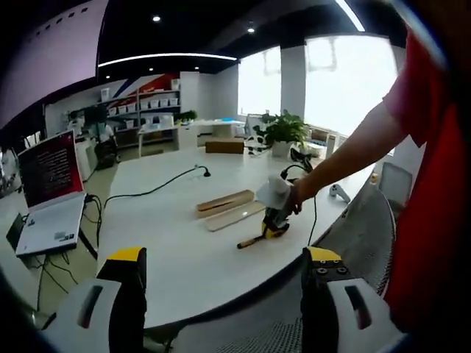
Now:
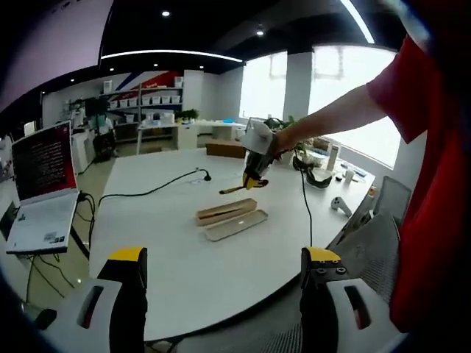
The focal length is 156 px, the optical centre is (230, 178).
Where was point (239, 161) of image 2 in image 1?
[238, 156]
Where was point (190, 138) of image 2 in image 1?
[191, 139]
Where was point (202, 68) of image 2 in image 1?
[197, 68]
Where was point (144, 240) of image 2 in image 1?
[147, 235]
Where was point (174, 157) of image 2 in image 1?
[174, 157]
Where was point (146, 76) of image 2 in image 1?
[143, 81]
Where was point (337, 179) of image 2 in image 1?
hidden
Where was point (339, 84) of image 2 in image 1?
[333, 75]
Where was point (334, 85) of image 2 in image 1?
[328, 77]
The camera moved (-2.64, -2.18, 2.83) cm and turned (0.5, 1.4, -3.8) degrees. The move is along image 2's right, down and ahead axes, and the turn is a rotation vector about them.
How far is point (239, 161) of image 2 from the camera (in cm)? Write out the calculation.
Match in image 1: (238, 156)
Lens distortion: small
Without the rotation = (238, 156) rotated by (-0.5, -1.4, 3.8) degrees = (236, 158)
Disparity in x = 236 − 239 = -3 px, too small to triangulate
Estimated depth ≈ 110.2 cm
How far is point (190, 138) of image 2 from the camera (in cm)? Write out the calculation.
Match in image 1: (191, 139)
Lens distortion: small
Without the rotation = (191, 139) rotated by (-0.5, -1.4, 3.8) degrees = (190, 138)
Disparity in x = 190 − 190 = 0 px, too small to triangulate
Estimated depth ≈ 312.7 cm
